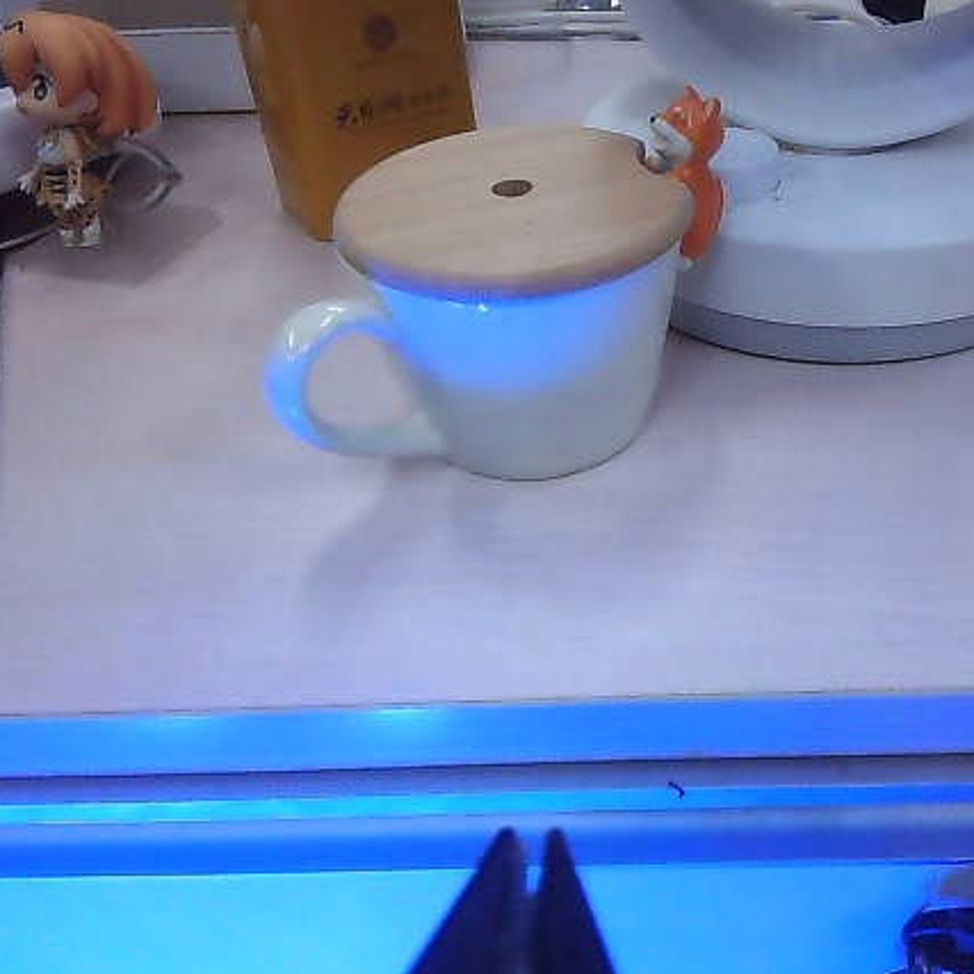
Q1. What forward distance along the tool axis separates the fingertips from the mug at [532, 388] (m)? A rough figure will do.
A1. 0.19 metres

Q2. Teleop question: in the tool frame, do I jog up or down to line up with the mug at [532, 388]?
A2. Down

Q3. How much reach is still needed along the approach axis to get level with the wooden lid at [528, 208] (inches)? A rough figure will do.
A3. 9 inches

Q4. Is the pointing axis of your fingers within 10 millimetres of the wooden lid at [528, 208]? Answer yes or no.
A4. No

